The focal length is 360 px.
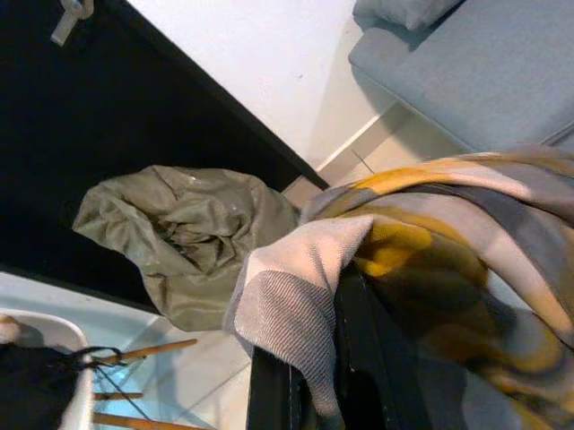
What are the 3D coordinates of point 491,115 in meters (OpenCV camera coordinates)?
(0.338, -0.157, 0.594)

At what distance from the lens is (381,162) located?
1124mm

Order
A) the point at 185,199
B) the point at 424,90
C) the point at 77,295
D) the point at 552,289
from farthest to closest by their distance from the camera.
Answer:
the point at 77,295, the point at 185,199, the point at 424,90, the point at 552,289

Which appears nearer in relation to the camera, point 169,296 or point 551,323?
point 551,323

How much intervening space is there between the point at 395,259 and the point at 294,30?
898 millimetres

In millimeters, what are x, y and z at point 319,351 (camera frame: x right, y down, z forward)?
(7, 28, 72)

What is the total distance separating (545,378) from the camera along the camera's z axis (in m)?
0.104

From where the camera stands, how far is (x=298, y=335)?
7.0cm

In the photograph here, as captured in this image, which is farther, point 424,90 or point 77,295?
point 77,295

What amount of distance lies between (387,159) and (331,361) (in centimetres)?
110.0

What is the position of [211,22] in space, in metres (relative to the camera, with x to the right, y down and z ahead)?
(-0.171, -0.423, 0.814)

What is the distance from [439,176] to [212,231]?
2.632ft

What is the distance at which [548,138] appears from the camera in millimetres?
555

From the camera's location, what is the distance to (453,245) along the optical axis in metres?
0.114

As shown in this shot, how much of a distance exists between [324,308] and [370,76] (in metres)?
0.861

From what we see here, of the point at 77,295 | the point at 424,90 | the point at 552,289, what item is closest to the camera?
the point at 552,289

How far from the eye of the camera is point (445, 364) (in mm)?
105

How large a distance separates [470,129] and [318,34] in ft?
1.557

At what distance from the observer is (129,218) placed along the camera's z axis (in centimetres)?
89.9

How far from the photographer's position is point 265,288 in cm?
7.6

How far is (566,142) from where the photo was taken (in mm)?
606

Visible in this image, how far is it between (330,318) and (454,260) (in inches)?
2.21

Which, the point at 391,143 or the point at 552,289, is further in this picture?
the point at 391,143
